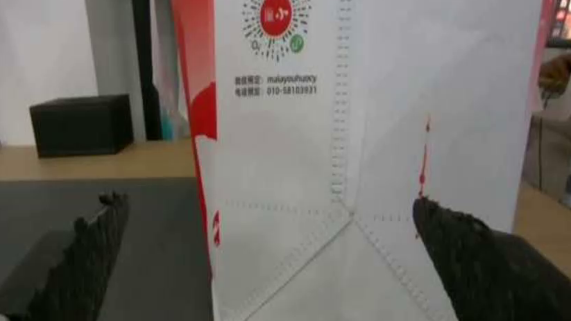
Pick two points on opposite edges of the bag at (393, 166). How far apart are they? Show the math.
Actual span ≈ 21.6 cm
Endpoints: (197, 166), (521, 166)
Apparent span = 521 − 197 = 324 px
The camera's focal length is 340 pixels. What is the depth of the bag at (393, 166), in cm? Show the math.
Depth = focal length × actual span / apparent span = 340 × 21.6 / 324 = 22.7 cm
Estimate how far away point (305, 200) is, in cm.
23.2
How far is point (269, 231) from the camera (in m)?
0.244
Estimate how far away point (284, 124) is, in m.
0.225
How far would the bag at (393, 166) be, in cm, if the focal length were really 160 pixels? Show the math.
Depth = focal length × actual span / apparent span = 160 × 21.6 / 324 = 10.7 cm
